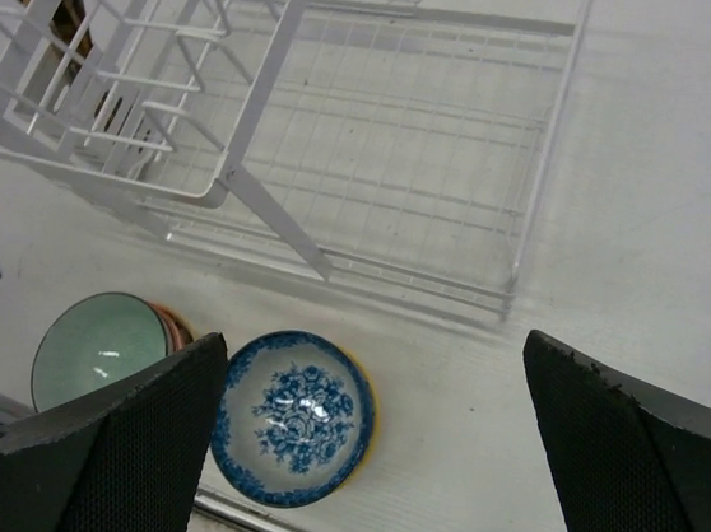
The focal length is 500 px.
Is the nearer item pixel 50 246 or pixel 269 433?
pixel 269 433

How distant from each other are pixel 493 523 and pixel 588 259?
22.6cm

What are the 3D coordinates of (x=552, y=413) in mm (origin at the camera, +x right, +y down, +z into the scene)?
(49, 37, 122)

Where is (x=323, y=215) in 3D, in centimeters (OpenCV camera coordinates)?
(-3.1, -4.8, 48.3)

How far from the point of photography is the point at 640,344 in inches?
15.17

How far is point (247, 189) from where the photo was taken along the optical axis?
266 millimetres

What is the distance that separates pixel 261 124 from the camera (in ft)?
1.746

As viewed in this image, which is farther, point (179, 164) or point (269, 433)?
point (179, 164)

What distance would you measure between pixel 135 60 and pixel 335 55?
247mm

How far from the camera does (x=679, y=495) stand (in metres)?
0.069

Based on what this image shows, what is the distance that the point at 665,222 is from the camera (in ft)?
1.338

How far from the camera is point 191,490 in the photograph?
123 millimetres

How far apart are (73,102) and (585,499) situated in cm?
48.7

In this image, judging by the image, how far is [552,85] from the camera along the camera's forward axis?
46.9 cm

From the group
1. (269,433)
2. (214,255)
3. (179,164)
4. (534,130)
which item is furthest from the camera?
(179,164)

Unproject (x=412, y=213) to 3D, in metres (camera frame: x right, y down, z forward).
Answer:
(0.053, -0.049, 0.462)

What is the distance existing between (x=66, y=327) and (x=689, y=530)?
17.22 inches

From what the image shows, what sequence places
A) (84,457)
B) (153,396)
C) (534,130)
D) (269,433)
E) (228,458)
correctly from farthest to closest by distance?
(534,130)
(269,433)
(228,458)
(153,396)
(84,457)

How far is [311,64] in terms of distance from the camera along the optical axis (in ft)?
1.773

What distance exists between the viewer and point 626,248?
16.10 inches

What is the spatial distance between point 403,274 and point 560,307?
0.136m

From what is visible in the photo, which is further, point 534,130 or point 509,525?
point 534,130

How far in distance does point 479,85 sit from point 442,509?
0.385 metres
